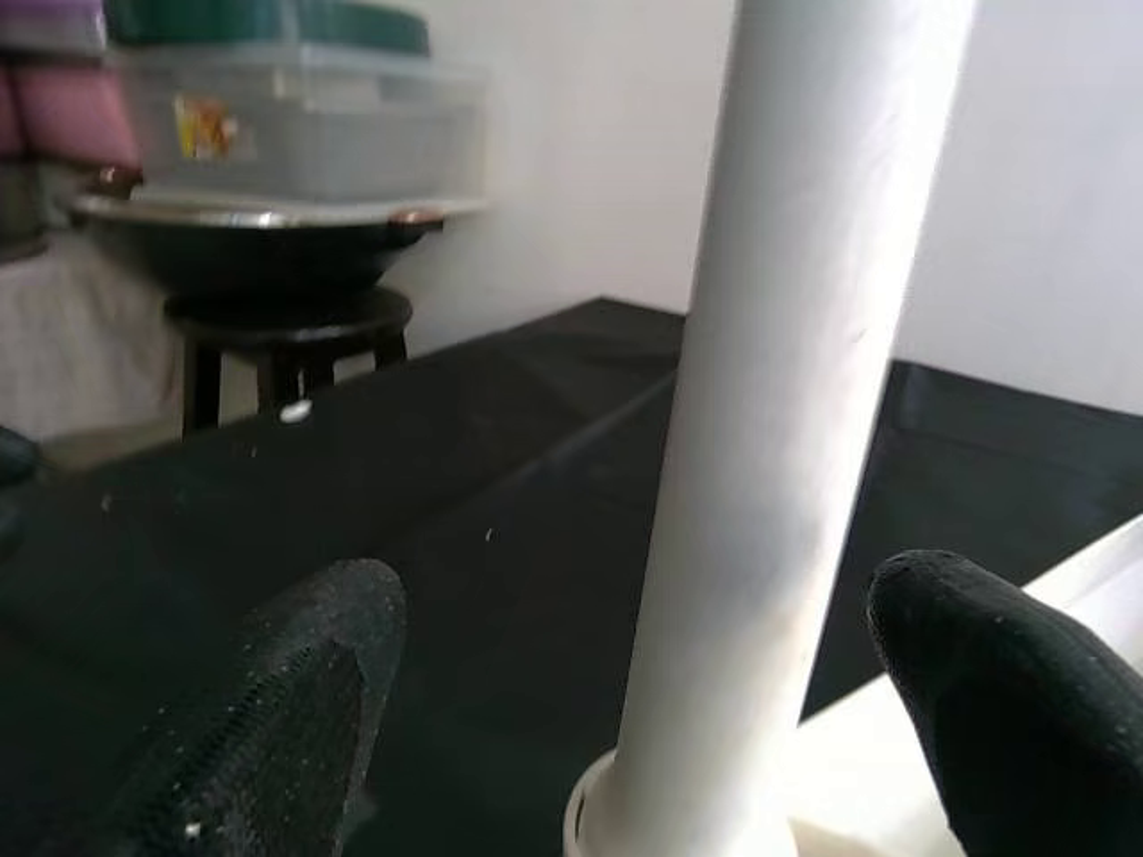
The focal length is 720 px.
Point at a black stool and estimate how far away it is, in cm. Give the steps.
Location: (286, 331)
Edge pixels: (184, 367), (405, 335)
Apparent size = sqrt((405 - 184)^2 + (367 - 335)^2) = 223 px
Physical size: about 25.3 cm
Distance = focal length * physical size / apparent size = 720 * 25.3 / 223 = 81.7 cm
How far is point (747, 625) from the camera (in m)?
0.105
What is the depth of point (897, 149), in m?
0.092
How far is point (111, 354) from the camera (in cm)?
90.1
